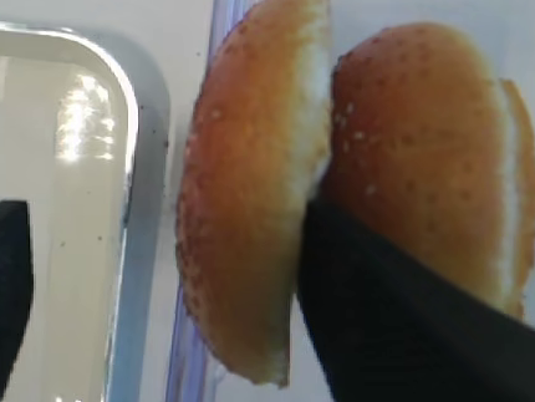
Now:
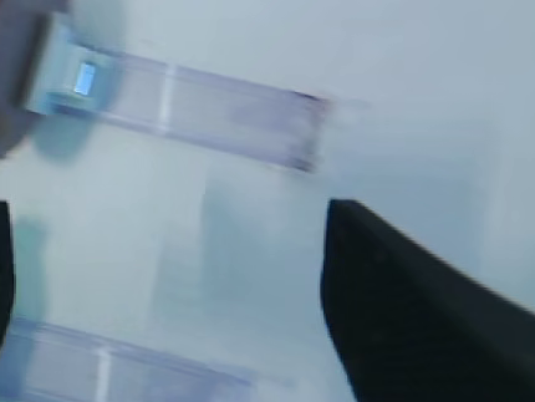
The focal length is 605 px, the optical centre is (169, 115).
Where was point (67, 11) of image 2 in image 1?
out of view
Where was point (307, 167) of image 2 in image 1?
out of view
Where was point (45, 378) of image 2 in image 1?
out of view
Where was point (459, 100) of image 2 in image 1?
out of view
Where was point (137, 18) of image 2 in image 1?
out of view
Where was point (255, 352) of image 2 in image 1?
out of view
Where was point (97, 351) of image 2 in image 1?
out of view
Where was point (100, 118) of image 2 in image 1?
out of view
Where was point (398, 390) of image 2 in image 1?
on the gripper
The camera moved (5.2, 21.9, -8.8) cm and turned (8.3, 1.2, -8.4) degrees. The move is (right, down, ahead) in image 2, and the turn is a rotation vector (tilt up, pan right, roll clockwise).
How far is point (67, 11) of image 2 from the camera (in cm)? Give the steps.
Match in image 1: out of view, so can't triangulate
Depth by eye ~ 25.2 cm
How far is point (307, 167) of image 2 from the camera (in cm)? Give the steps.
Match in image 1: out of view, so can't triangulate
Depth by eye ~ 26.7 cm
